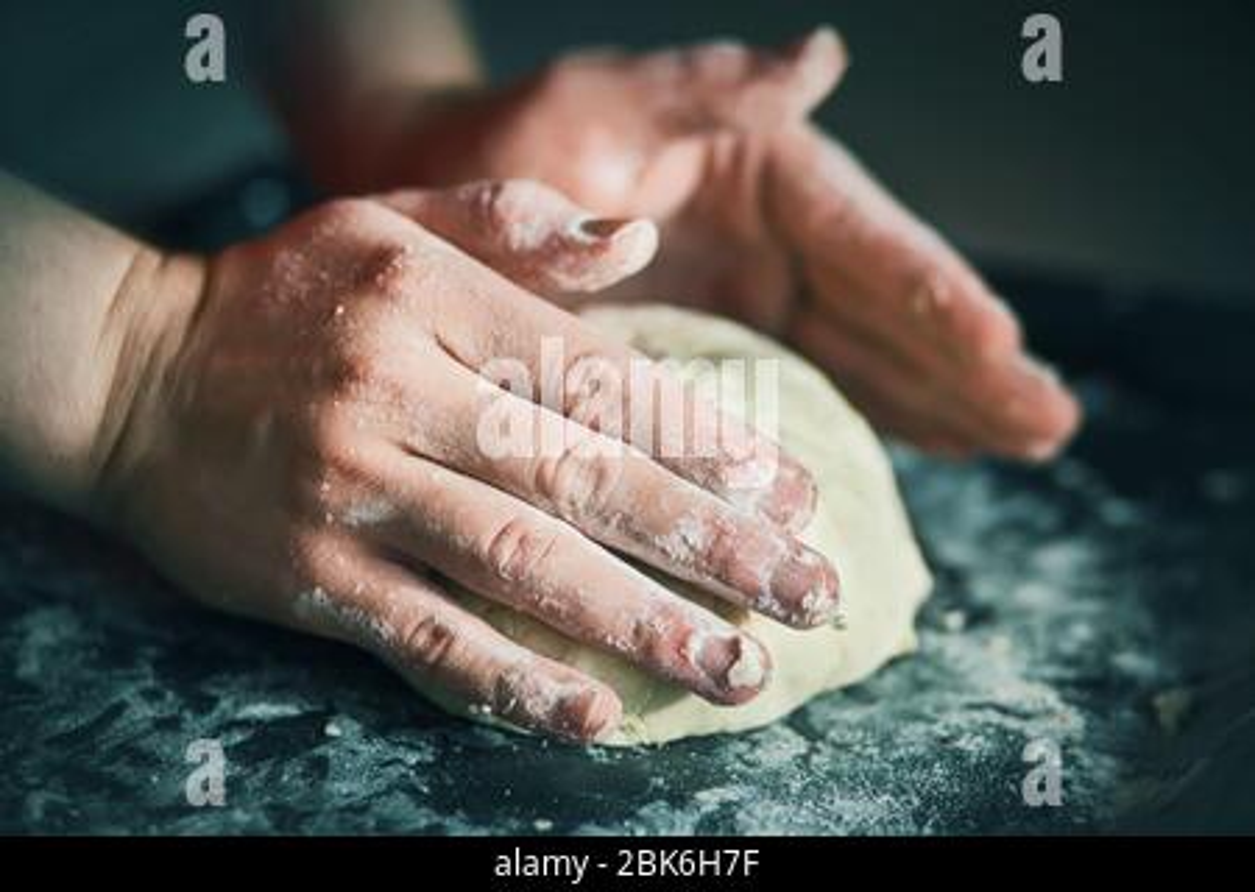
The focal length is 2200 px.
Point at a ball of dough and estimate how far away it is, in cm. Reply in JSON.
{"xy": [835, 533], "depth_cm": 54.4}
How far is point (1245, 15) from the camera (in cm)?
79.2
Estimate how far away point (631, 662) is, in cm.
50.1
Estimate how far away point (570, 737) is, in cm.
50.2
